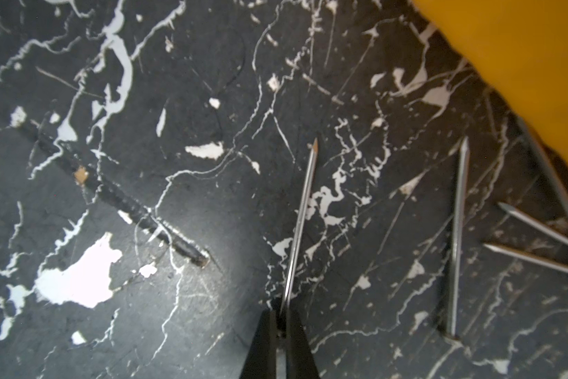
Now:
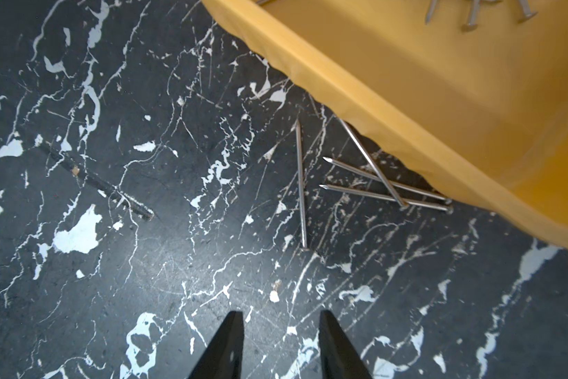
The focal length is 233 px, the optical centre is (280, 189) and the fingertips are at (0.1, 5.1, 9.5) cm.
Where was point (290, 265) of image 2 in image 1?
[418, 355]
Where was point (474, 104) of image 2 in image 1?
out of view
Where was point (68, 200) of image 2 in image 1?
[66, 221]
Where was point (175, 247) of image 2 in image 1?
[240, 313]
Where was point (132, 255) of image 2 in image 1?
[168, 318]
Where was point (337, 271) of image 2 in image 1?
[487, 370]
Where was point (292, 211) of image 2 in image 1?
[432, 277]
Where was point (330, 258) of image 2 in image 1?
[480, 351]
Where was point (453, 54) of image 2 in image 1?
out of view
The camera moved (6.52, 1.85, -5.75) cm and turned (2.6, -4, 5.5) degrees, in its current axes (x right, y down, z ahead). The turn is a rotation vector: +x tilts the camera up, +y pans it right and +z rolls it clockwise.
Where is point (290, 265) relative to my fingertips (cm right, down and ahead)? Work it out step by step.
Match in image 1: (418, 355)
Lens distortion: small
Corrected for the turn = (418, 355) rotated by (-2.6, 4, -5.5) degrees = (464, 364)
Shift in x = 464 - 290 = 174 px
Pixels from centre = 464 - 280 = 184 px
Depth = (focal length × move right - pixels from centre × move ahead) / shift = (233 × 6.52 - 184 × (-5.75)) / 174 = (1519.16 - (-1058)) / 174 = 2577.16 / 174 = 14.8 cm
Right of the camera ≈ 0.6 cm
Down from the camera ≈ 4.5 cm
Offset = (right, down, depth) - fingertips = (0.6, 4.5, 14.8) - (0.1, 5.1, 9.5) = (0.5, -0.6, 5.3) cm
Is that point where the fingertips would close? no
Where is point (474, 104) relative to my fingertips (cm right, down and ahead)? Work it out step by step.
Match in image 1: out of view, so can't triangulate
Depth by eye ≈ 13.1 cm
Right of the camera ≈ 11.0 cm
Down from the camera ≈ -4.5 cm
Offset = (right, down, depth) - fingertips = (11.0, -4.5, 13.1) - (0.1, 5.1, 9.5) = (10.9, -9.6, 3.6) cm
Is that point where the fingertips would close? no
